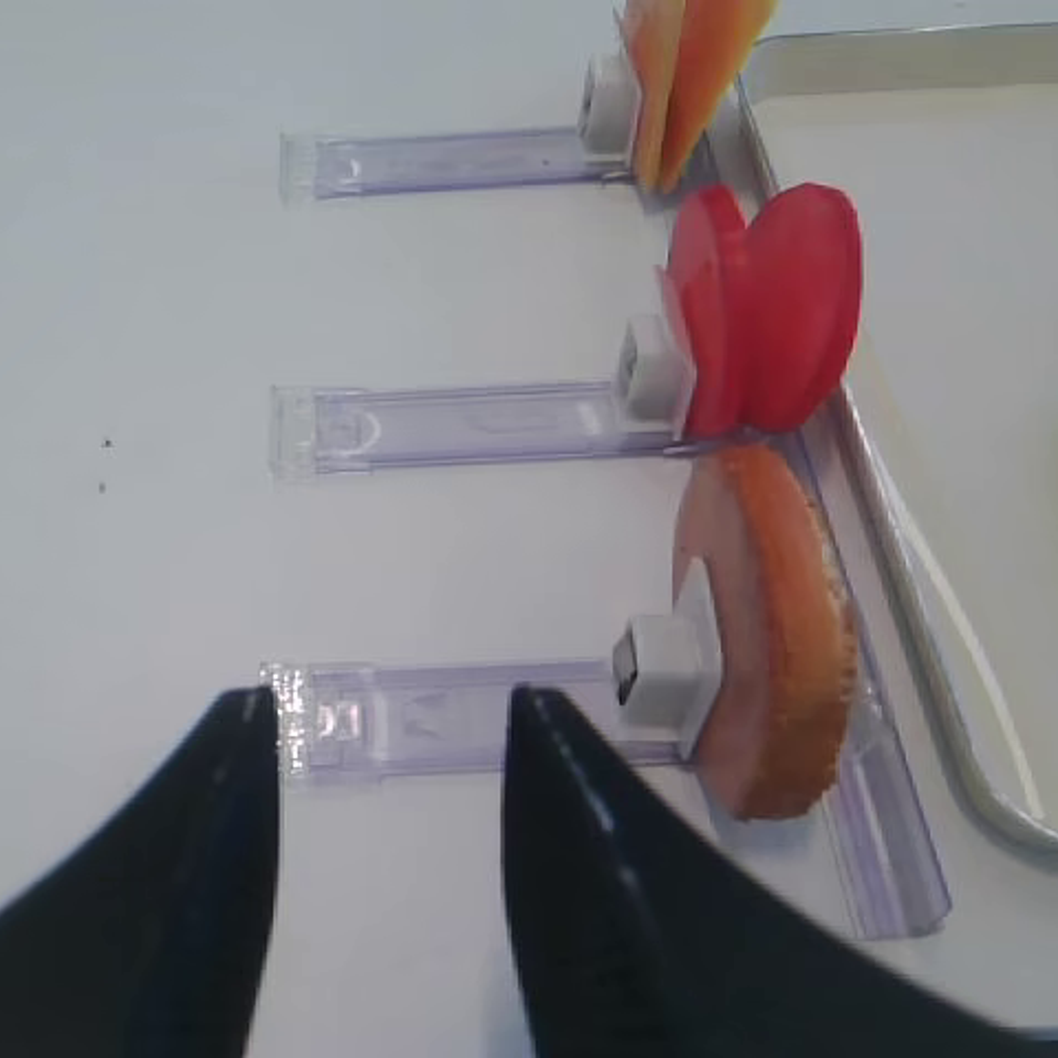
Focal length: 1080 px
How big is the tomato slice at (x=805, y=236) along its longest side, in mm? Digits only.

75

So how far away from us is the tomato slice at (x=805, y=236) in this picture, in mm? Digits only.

331

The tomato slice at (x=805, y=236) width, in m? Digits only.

0.031

